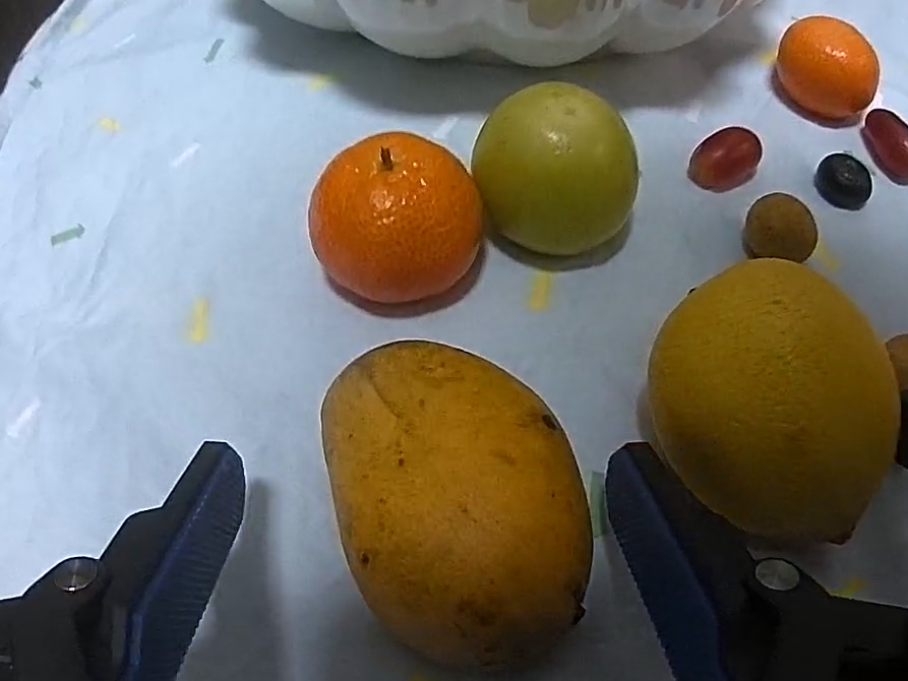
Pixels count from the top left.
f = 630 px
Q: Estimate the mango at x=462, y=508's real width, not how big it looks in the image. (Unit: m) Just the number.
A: 0.046
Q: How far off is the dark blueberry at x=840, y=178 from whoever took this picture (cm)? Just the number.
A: 17.7
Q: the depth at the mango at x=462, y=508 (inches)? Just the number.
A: 4.0
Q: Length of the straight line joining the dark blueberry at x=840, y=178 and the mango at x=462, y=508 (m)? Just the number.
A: 0.173
